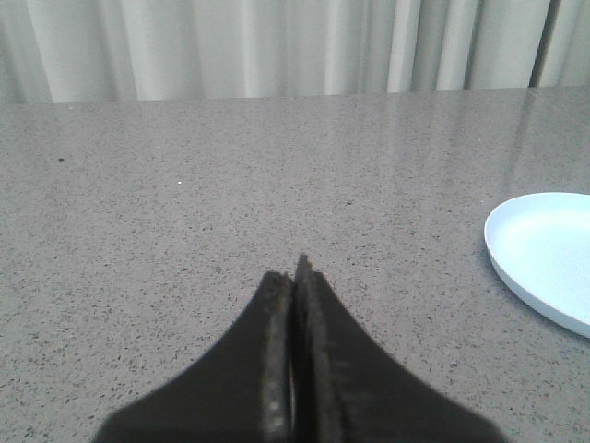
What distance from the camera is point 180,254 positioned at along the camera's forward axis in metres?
0.395

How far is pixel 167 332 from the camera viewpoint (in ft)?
1.048

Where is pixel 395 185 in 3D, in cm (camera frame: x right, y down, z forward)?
(10.9, -1.7, 49.3)

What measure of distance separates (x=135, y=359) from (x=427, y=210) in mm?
293

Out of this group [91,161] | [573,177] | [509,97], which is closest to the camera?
[573,177]

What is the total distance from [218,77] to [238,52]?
55 mm

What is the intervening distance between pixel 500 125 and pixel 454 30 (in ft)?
0.633

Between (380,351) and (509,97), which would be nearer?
(380,351)

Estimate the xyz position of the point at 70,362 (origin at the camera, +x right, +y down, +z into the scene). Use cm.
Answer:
(-14.8, 10.6, 30.0)

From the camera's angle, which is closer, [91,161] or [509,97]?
[91,161]

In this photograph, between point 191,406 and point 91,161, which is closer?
point 191,406

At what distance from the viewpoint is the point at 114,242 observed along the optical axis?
41.0 centimetres

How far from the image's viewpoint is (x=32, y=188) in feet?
1.625

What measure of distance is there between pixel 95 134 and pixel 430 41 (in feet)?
1.753

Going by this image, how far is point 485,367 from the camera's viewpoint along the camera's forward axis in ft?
0.961

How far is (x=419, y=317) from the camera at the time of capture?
32.8 cm

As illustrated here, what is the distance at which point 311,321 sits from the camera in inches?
3.63

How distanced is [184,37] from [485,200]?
508 mm

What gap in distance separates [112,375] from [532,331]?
283 mm

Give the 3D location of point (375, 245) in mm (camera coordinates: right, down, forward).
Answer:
(71, 39, 401)

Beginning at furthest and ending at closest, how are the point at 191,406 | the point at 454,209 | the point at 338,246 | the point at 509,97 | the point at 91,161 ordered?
the point at 509,97
the point at 91,161
the point at 454,209
the point at 338,246
the point at 191,406

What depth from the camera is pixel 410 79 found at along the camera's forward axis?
765mm

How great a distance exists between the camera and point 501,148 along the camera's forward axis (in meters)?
0.570
